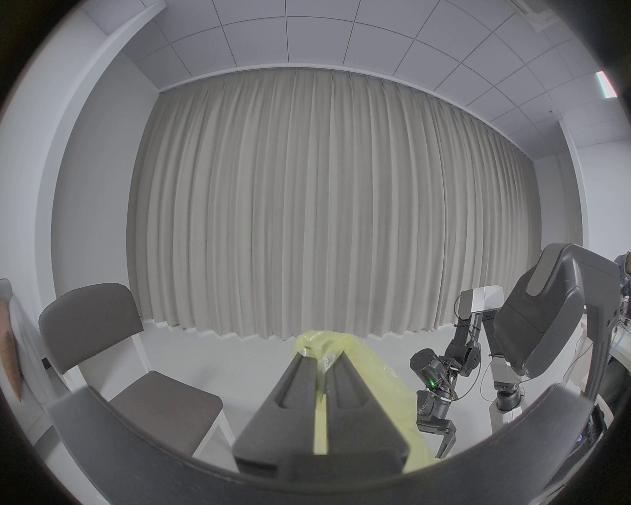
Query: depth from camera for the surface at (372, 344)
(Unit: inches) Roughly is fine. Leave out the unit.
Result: 55
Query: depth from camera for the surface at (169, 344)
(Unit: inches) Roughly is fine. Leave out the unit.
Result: 44
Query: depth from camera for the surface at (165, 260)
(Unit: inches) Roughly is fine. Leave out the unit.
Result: 52
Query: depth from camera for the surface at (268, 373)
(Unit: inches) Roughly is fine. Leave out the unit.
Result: 40
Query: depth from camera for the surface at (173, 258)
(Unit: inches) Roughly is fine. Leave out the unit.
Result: 52
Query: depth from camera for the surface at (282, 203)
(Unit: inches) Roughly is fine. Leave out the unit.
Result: 54
